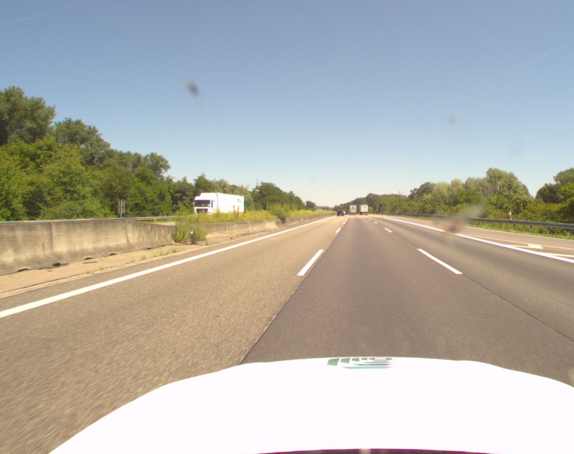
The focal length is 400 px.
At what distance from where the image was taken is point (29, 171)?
47.3 metres

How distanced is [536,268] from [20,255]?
1275 centimetres

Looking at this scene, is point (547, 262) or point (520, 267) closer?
point (520, 267)

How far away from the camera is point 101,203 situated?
56223 mm

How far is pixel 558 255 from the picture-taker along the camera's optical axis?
11418 mm

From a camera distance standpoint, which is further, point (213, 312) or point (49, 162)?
point (49, 162)

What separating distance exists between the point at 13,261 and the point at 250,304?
23.5 feet

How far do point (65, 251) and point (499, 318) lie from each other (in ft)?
38.3

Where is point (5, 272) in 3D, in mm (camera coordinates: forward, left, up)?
(10554, 6301, -976)

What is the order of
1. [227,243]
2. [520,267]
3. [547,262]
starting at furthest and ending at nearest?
[227,243] > [547,262] > [520,267]

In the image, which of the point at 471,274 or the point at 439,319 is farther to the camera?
the point at 471,274

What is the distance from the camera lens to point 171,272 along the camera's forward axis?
10.8 m

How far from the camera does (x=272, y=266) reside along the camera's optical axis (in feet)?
36.5

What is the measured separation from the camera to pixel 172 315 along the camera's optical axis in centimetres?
625

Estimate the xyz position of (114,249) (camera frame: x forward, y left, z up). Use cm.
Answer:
(1468, 555, -69)

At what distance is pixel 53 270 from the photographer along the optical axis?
37.2ft

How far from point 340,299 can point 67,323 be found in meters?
3.88

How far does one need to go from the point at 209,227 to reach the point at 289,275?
13.2 m

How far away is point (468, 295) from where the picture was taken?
6.58 meters

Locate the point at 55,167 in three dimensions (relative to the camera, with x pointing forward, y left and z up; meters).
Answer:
(45.06, 22.80, 6.15)

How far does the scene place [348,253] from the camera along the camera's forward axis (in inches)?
545

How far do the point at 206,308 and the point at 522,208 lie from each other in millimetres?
38811

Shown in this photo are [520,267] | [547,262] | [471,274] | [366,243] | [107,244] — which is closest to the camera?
[471,274]
